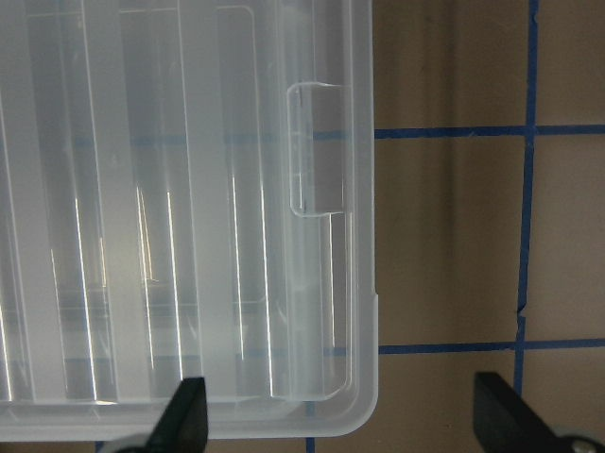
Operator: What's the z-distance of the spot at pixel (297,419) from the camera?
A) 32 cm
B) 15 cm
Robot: A) 32 cm
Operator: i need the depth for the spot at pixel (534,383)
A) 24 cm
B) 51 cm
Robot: B) 51 cm
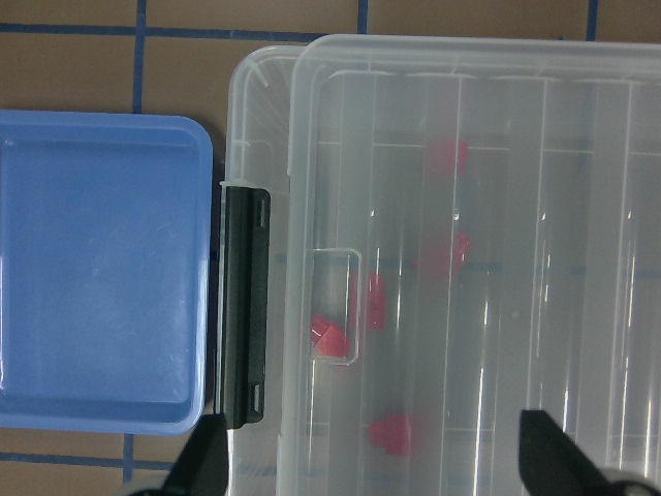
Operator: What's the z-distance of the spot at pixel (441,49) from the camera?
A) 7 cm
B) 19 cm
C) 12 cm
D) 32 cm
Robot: D) 32 cm
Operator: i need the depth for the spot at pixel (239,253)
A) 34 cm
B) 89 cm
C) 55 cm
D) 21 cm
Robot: A) 34 cm
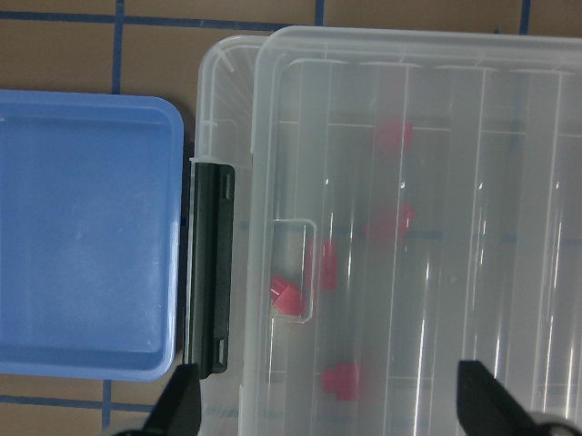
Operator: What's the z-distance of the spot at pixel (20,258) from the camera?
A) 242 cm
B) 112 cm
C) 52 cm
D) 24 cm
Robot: C) 52 cm
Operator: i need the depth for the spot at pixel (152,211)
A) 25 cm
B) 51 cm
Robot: B) 51 cm
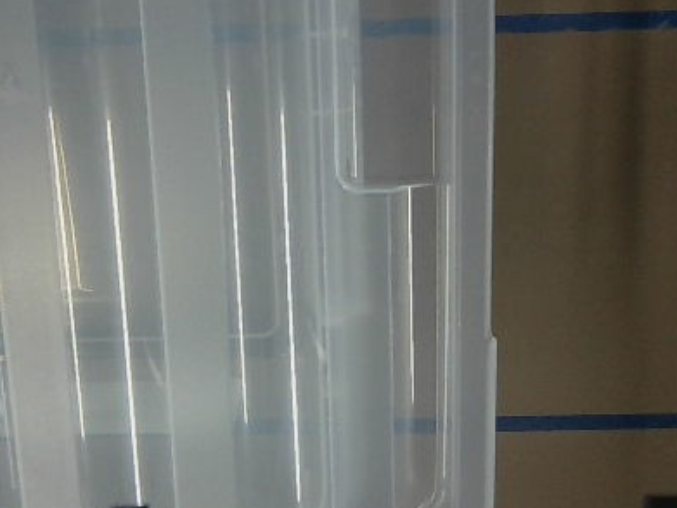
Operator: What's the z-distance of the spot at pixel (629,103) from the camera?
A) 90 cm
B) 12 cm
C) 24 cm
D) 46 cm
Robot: D) 46 cm
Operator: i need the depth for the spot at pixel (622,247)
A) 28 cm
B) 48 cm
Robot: B) 48 cm
